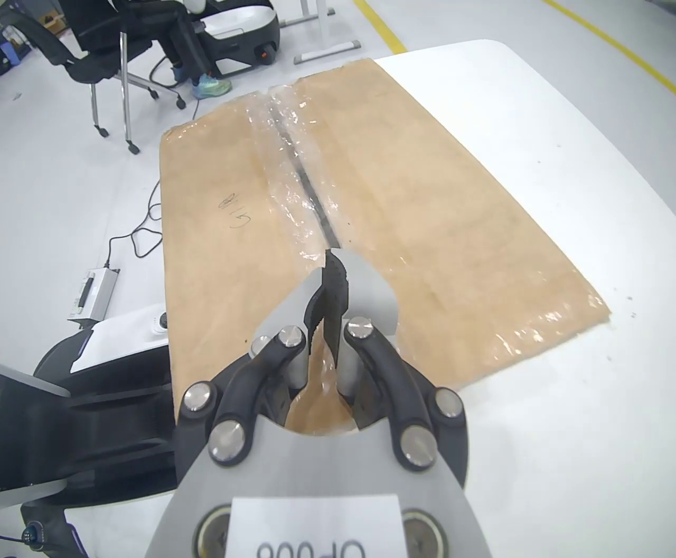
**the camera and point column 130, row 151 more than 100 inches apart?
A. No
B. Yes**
A.

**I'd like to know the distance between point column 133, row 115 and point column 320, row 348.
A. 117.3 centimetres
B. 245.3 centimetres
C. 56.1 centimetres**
B.

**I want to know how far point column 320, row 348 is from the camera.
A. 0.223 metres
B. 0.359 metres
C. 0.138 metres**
C.

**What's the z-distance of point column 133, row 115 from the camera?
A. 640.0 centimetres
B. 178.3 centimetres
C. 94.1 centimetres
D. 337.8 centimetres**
B.

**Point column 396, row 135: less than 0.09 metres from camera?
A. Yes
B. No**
B.

